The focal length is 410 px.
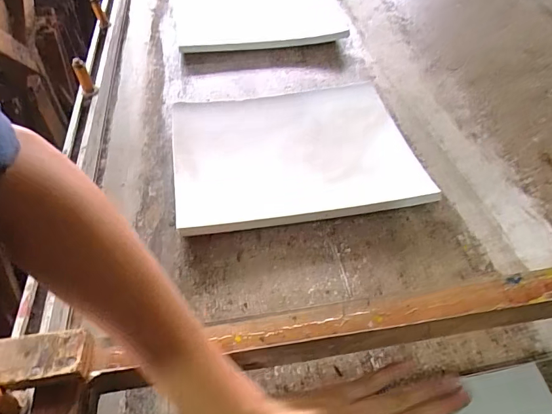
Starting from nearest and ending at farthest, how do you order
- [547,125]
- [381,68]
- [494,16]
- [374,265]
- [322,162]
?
[374,265], [322,162], [547,125], [381,68], [494,16]

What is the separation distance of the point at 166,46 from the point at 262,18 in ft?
1.592

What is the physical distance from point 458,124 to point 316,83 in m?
0.201

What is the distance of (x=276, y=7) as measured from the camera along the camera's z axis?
1.050 metres

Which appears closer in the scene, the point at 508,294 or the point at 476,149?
the point at 508,294

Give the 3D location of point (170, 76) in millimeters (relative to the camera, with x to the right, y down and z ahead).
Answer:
(-156, -193, 601)

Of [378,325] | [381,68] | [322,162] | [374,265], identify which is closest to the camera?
[378,325]

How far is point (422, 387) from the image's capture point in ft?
0.960

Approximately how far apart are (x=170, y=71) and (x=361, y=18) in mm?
351

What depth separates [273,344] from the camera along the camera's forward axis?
11.27 inches

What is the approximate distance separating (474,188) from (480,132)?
103 mm

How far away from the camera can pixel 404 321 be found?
0.297m

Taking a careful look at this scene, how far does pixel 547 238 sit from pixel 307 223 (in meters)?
0.239

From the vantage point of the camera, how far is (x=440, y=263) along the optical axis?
0.385 m

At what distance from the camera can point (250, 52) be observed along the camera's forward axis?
0.629m

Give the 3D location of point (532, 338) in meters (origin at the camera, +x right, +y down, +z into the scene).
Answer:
(0.212, 0.109, 0.336)

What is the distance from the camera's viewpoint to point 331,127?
1.638 ft

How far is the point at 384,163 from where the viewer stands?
0.453 meters

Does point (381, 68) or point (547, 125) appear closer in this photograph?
point (547, 125)

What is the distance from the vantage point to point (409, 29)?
698 millimetres

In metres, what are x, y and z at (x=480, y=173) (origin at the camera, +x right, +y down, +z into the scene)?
(0.233, -0.038, 0.464)

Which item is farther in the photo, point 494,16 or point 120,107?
point 494,16

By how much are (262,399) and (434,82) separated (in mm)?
499
